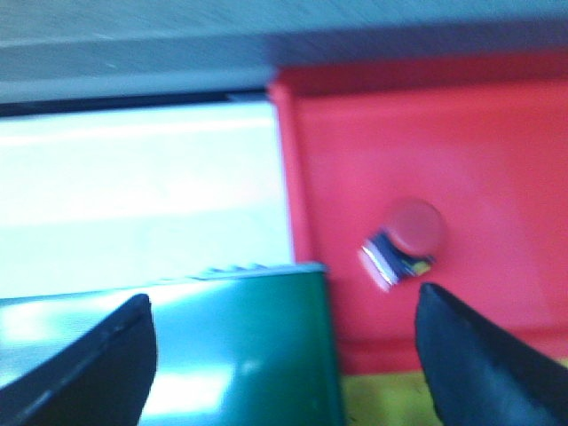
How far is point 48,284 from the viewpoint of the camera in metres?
0.340

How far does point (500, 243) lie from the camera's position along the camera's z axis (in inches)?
13.87

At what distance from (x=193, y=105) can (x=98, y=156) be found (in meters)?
0.094

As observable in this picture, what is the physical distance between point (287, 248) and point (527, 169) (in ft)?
0.709

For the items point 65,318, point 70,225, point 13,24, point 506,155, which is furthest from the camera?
point 506,155

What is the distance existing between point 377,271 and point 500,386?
0.274 meters

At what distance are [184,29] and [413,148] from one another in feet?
0.697

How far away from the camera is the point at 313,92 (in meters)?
0.395

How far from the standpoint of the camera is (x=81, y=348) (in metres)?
0.085

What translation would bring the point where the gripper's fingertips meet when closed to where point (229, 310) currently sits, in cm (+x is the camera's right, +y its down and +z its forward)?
(-3.4, 3.3, 14.8)

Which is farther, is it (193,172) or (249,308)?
(193,172)

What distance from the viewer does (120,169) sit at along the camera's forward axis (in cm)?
37.6

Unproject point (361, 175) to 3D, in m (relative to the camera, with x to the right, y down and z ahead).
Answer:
(0.069, -0.024, 0.376)

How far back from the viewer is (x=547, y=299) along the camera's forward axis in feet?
1.101

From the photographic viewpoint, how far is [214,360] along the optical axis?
255mm

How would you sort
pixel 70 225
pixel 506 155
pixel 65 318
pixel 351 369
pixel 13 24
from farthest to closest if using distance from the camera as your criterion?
pixel 506 155 > pixel 70 225 > pixel 13 24 > pixel 351 369 > pixel 65 318

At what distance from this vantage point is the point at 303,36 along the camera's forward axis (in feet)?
1.053

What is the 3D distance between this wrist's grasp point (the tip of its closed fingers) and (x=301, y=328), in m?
0.152

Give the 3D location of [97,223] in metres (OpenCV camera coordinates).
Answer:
(-0.150, 0.017, 0.358)

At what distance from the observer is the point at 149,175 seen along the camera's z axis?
0.374m

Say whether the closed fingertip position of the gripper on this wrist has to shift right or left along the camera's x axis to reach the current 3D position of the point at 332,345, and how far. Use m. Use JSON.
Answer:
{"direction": "right", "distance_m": 0.028}

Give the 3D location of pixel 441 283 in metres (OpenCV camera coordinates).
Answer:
(0.124, 0.063, 0.341)

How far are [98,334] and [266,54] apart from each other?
11.19 inches

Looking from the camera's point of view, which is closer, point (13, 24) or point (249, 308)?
point (249, 308)

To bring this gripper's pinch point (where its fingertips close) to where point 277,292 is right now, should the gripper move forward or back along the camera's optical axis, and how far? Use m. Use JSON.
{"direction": "forward", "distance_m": 0.153}

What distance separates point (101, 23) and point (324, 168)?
0.662 feet

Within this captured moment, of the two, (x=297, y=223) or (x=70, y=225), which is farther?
(x=70, y=225)
